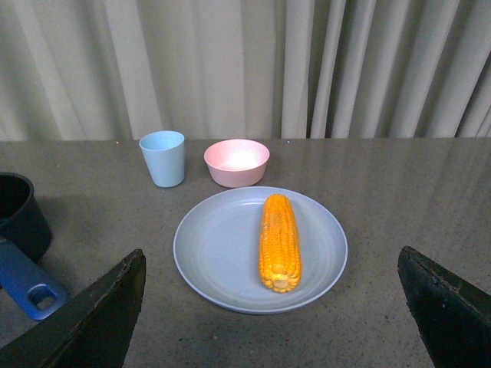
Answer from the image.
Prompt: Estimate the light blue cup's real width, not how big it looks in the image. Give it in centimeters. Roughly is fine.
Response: 7 cm.

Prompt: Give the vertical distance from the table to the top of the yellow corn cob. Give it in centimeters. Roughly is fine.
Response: 5 cm.

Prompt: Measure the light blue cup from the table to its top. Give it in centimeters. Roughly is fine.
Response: 8 cm.

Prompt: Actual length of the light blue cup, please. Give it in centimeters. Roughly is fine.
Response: 10 cm.

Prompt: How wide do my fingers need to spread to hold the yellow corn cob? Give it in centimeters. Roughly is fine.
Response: 5 cm.

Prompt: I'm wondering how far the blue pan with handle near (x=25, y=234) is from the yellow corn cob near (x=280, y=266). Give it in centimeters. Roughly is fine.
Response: 32 cm.

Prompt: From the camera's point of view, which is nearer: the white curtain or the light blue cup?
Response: The light blue cup.

